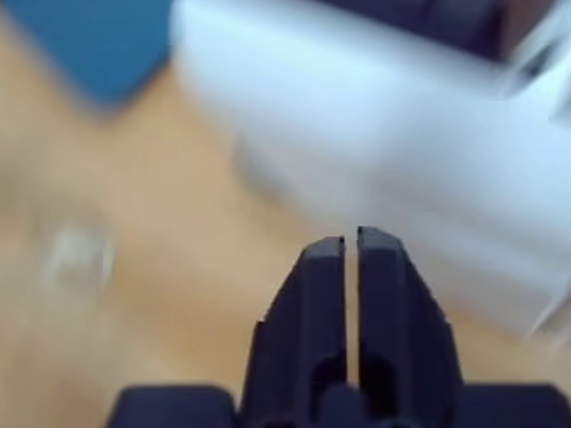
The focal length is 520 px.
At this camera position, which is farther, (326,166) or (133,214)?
(133,214)

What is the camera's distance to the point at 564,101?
0.157 metres

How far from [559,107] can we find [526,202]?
0.034 m

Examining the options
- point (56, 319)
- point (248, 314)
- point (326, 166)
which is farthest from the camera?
point (56, 319)

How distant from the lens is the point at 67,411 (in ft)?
1.366

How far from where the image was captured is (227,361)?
38.9cm

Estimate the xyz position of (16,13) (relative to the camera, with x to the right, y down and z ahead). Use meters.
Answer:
(-0.274, -0.204, 0.582)

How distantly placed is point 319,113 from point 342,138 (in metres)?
0.013

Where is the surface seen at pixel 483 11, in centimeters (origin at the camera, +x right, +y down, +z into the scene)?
(6.5, -6.6, 17.1)

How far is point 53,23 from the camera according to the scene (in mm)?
561

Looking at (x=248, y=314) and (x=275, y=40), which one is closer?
(x=275, y=40)

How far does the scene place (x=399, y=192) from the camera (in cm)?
21.6

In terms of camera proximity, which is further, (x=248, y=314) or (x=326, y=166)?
(x=248, y=314)

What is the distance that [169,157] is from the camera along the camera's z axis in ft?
1.538

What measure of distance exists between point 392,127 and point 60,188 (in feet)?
1.268

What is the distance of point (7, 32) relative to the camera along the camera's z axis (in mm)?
580

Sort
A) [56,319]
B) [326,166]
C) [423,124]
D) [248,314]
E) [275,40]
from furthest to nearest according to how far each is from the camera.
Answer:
[56,319], [248,314], [326,166], [275,40], [423,124]

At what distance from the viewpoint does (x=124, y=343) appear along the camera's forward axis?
422mm

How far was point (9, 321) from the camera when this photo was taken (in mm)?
463

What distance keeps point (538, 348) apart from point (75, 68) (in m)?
0.478

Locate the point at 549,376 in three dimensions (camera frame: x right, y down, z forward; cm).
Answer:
(17.3, 10.6, 31.6)

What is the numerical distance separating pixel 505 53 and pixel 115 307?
0.365 m

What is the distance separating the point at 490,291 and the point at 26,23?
0.534 m
